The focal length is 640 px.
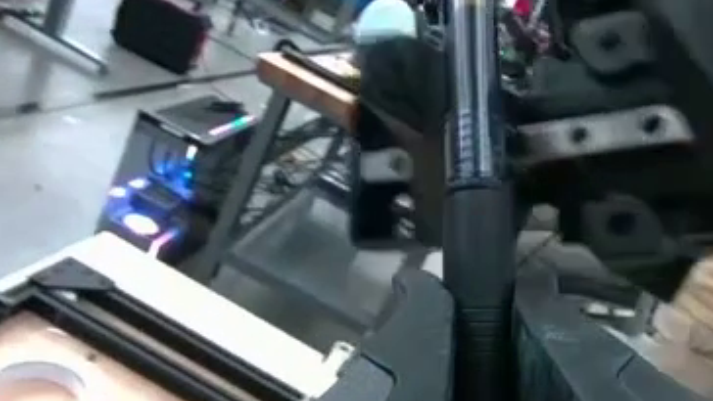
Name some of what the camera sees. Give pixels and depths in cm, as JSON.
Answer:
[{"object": "slim dark screwdriver", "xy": [465, 133], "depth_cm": 10.3}]

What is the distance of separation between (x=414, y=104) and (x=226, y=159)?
2109 mm

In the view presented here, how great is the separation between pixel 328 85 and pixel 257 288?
71.9cm

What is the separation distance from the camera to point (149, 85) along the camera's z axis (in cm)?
382.9

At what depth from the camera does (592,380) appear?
67 mm

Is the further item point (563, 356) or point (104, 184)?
point (104, 184)

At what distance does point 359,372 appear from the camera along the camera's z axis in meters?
0.071

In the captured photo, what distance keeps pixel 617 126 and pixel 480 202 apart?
0.090m

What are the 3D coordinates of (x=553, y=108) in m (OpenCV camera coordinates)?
(0.058, -0.027, 0.182)

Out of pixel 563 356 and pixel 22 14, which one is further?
pixel 22 14

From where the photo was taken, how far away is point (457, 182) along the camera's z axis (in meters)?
0.101

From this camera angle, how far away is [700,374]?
130.8 cm

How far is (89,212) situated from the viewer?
2.428 meters

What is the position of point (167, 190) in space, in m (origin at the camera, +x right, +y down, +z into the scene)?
(-0.592, -0.031, 2.088)

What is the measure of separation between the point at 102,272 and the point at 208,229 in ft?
4.905

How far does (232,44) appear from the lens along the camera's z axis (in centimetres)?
470.6

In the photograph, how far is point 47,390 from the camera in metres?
0.582

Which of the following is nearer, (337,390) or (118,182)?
(337,390)
